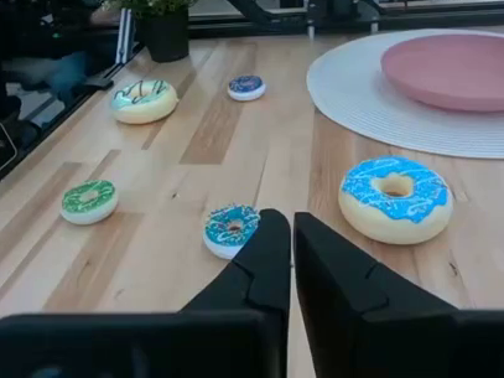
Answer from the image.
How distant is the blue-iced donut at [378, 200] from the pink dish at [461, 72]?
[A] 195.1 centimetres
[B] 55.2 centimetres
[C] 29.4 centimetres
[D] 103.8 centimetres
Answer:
[C]
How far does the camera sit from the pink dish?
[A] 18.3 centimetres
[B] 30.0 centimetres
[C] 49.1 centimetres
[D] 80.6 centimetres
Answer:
[C]
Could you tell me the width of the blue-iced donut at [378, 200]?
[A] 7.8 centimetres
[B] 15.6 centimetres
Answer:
[A]
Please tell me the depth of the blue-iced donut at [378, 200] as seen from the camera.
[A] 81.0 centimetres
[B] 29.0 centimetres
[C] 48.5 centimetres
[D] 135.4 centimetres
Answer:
[B]
